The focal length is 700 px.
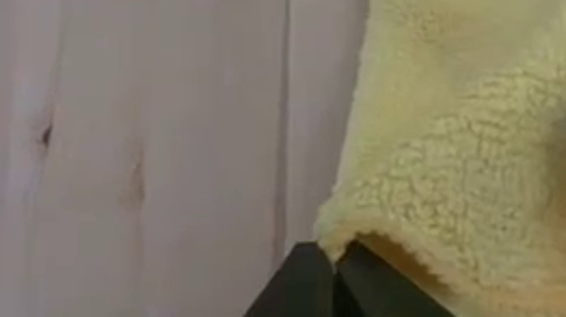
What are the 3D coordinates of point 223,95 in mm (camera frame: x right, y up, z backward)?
(-18, 19, -212)

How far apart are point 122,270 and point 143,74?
6.1 centimetres

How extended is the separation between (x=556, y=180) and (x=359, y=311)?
0.08 meters

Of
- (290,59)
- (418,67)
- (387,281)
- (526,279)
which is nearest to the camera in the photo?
(387,281)

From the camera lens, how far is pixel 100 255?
20.9cm

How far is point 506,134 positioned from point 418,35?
45mm

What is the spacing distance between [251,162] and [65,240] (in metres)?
0.06

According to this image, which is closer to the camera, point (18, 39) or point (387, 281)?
point (387, 281)

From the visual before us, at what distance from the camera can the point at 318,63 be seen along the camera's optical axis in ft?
0.69

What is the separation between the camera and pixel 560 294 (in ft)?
0.48

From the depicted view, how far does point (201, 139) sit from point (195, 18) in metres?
0.04

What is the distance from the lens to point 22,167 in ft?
0.71

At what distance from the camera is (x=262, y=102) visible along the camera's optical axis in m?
0.21

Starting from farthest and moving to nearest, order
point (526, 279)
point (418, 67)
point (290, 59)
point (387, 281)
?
point (290, 59)
point (418, 67)
point (526, 279)
point (387, 281)

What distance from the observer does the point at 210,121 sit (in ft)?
0.69

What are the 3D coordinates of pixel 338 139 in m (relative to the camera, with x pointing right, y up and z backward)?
(0.016, 0.006, -0.205)

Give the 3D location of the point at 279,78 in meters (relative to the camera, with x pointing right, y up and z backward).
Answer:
(-0.001, 0.024, -0.211)

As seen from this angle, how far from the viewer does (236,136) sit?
209mm

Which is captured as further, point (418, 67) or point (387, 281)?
point (418, 67)

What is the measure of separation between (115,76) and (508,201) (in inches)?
5.04

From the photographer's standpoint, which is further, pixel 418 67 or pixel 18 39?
pixel 18 39

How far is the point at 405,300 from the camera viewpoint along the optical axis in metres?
0.08

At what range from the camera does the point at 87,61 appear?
22.1 centimetres
